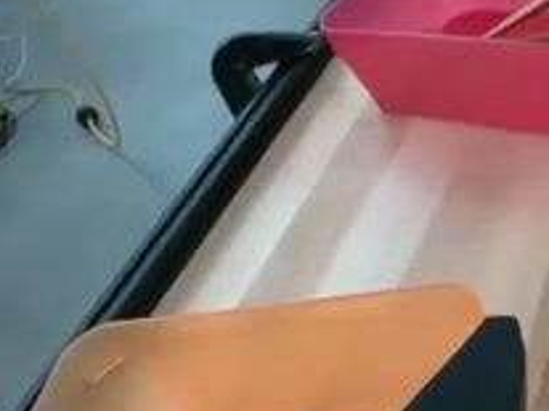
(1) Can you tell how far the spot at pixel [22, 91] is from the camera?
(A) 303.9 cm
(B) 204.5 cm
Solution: (A)
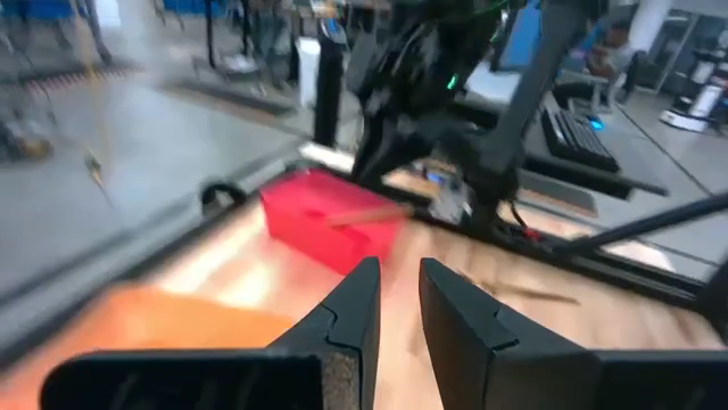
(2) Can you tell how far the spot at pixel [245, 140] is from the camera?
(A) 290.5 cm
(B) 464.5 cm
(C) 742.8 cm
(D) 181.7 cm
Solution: (A)
